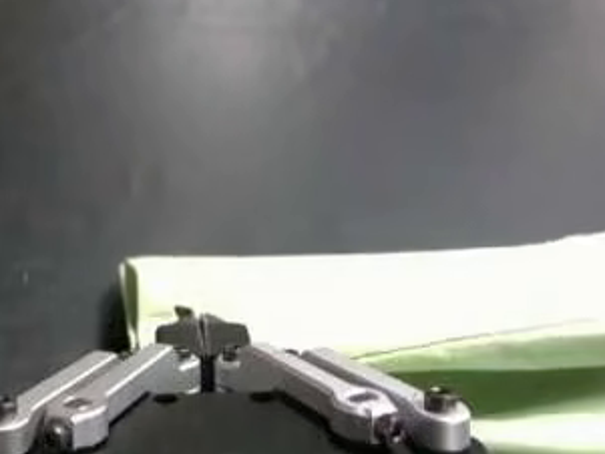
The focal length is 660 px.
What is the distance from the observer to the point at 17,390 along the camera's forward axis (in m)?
0.254

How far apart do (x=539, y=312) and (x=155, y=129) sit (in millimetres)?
231

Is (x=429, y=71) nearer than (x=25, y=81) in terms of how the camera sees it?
No

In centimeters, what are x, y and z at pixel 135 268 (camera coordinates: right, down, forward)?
(-7.6, 1.9, 29.3)

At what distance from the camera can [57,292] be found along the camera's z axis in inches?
11.60

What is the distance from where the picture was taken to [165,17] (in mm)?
504

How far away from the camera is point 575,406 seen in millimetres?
296

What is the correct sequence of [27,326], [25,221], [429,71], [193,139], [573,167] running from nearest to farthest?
[27,326] → [25,221] → [193,139] → [573,167] → [429,71]

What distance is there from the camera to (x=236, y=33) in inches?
19.90

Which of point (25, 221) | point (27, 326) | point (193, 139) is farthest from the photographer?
point (193, 139)

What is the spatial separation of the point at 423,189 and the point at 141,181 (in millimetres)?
167

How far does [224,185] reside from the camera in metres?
0.376

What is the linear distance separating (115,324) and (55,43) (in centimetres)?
25.6

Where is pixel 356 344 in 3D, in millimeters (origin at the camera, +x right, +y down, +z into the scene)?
(21, 49, 294)

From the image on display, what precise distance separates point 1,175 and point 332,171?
19.4 centimetres

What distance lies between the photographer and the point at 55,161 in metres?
0.359

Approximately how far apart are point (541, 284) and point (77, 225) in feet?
0.754

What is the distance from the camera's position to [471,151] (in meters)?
0.451

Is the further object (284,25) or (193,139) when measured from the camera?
(284,25)

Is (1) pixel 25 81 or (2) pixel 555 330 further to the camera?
(1) pixel 25 81

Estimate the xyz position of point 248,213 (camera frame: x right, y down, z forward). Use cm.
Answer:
(-3.1, -0.7, 36.4)

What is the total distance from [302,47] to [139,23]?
0.128 meters

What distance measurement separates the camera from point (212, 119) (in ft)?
1.377
